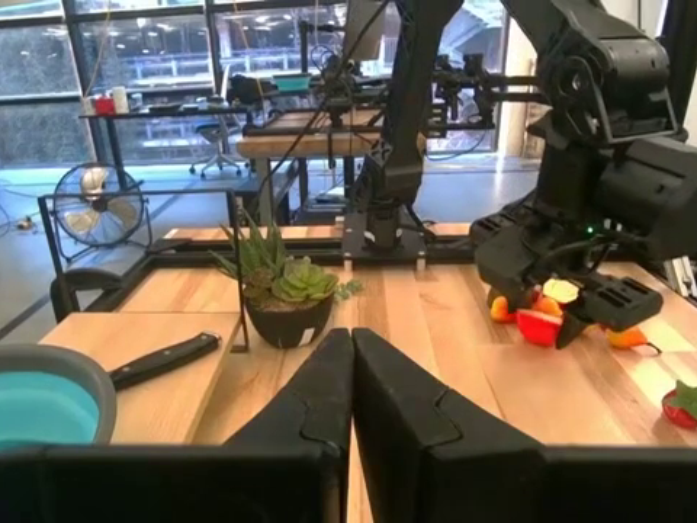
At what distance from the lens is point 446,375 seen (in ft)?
1.546

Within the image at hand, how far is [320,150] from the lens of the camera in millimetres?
1871

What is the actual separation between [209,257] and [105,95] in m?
3.435

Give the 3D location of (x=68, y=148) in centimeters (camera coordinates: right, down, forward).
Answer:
(-259.3, -104.5, 416.3)

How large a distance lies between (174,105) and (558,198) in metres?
3.646

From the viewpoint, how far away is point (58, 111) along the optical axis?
402.9 centimetres

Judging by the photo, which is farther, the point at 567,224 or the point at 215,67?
the point at 215,67

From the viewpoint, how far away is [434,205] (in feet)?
10.994

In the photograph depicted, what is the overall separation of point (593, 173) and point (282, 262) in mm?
306

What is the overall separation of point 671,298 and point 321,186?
9.073 feet

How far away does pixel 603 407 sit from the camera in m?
0.426

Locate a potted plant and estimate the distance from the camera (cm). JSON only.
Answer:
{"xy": [283, 284], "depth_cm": 50.3}

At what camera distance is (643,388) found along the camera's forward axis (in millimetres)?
448

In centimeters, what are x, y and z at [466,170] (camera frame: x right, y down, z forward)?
(96.8, -75.0, 397.6)

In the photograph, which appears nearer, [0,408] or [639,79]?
[0,408]

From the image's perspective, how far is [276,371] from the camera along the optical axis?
47.8 centimetres

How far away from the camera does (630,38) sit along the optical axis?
36.9 cm

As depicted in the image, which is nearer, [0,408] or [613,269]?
[0,408]
